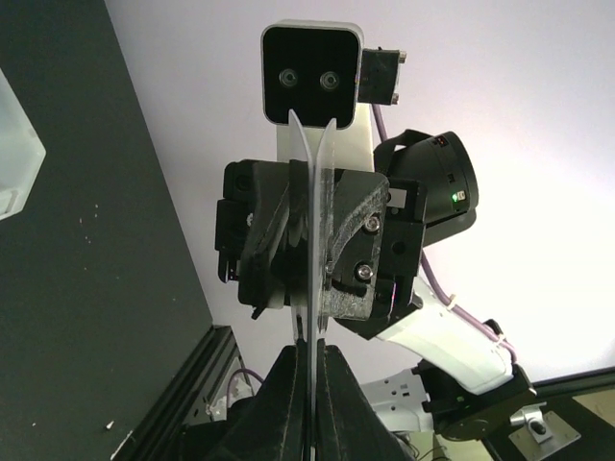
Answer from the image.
Q: How much more depth does the spot at pixel (x=53, y=410) have than the spot at pixel (x=300, y=92)?
A: approx. 17.7 cm
Q: Quick one: depth of the spot at pixel (x=270, y=262)?
A: approx. 11.0 cm
Q: What's the distance to the spot at pixel (x=475, y=53) from the camera position?
A: approx. 63.4 cm
Q: Is the spot at pixel (x=52, y=324) nearer the camera than the spot at pixel (x=573, y=356) is? (yes/no)
A: yes
Q: Estimate the distance that separates the spot at pixel (x=270, y=262) and the spot at pixel (x=475, y=53).
A: approx. 67.5 cm
Q: How far away does the spot at pixel (x=240, y=405) sit from the point where this was shot?
A: approx. 49.9 cm
